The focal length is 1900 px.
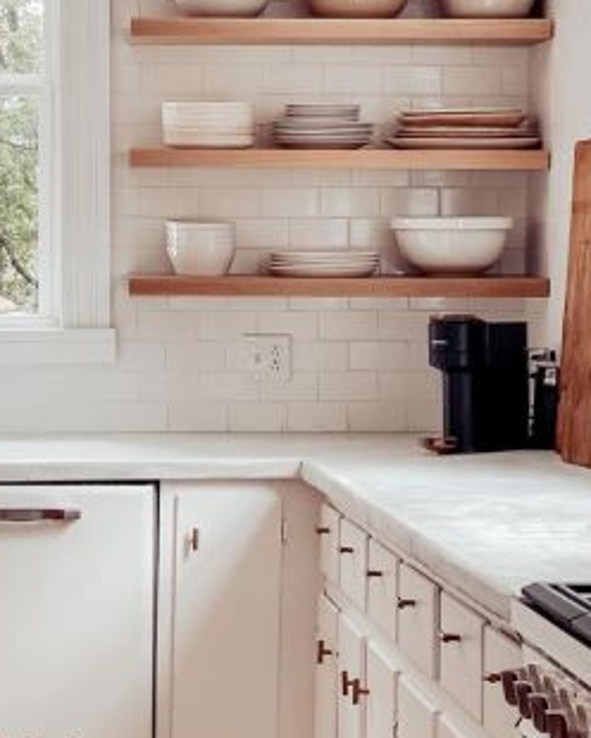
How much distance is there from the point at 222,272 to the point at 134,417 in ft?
1.53

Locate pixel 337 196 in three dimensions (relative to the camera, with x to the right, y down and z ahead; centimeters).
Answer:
(11, -45, 493)

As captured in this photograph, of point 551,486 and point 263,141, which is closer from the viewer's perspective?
point 551,486

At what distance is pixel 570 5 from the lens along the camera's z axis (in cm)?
457

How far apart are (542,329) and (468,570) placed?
2.15 metres

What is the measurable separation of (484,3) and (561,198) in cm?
53

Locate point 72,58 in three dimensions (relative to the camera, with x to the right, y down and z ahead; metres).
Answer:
(-0.57, -0.80, 4.83)

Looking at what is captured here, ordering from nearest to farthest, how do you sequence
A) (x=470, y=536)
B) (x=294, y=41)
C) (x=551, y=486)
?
(x=470, y=536) < (x=551, y=486) < (x=294, y=41)

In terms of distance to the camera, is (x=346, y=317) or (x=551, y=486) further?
(x=346, y=317)

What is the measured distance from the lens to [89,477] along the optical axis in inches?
168

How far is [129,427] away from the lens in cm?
494

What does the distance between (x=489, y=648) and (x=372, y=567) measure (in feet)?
3.03

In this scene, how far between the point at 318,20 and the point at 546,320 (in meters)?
0.94

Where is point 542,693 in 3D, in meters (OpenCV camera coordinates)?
(0.30, 0.39, 2.30)

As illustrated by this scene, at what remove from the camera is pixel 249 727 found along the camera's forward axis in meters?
4.36

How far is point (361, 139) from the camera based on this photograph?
4729mm

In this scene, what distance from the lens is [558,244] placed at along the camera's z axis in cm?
469

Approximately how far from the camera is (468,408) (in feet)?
14.4

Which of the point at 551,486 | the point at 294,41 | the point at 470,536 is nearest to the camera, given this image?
the point at 470,536

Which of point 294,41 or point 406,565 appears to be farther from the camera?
point 294,41

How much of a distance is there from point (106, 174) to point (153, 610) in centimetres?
118

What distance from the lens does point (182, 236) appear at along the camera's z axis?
4.71 meters

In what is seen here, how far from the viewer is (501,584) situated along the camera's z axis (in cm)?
258
